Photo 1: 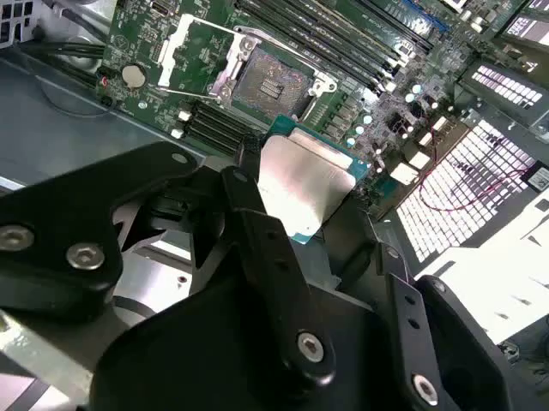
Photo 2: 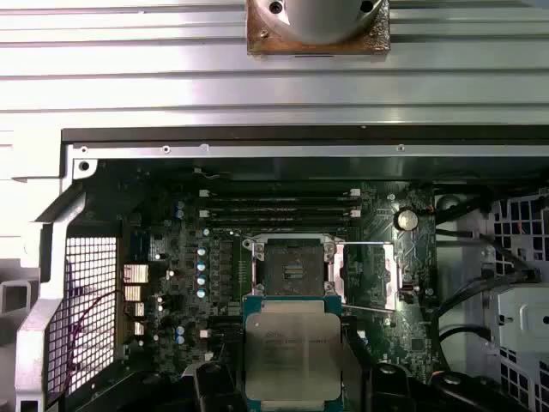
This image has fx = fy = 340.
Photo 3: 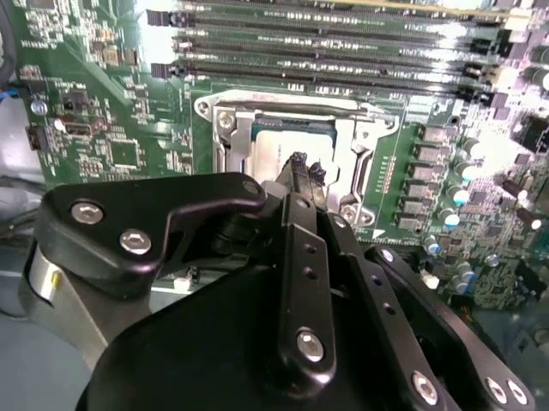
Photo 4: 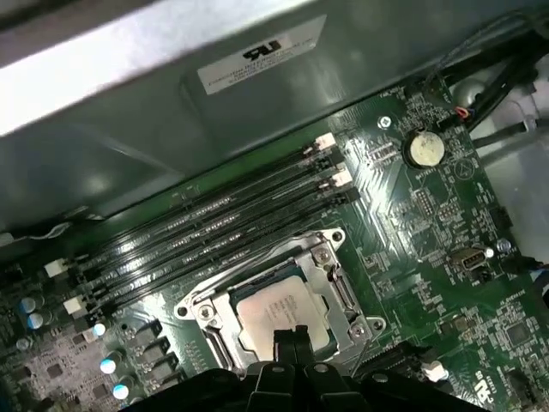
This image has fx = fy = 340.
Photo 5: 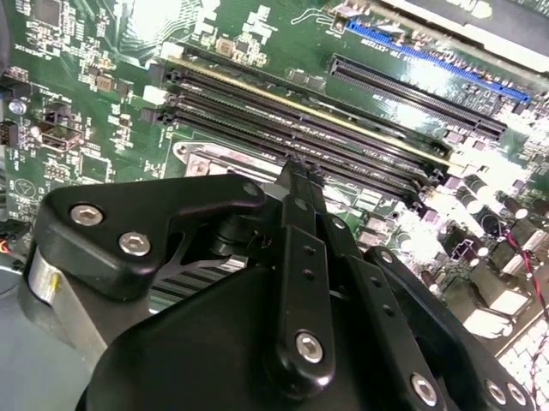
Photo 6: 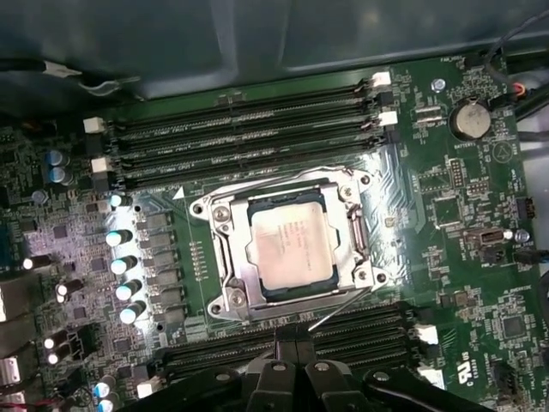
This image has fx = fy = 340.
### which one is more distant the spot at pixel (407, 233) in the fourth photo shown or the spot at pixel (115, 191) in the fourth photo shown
The spot at pixel (407, 233) in the fourth photo shown is further away.

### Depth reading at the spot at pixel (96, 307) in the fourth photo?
It's about 17.1 cm away.

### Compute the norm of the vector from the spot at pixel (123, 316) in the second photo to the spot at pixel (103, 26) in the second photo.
About 31.5 cm.

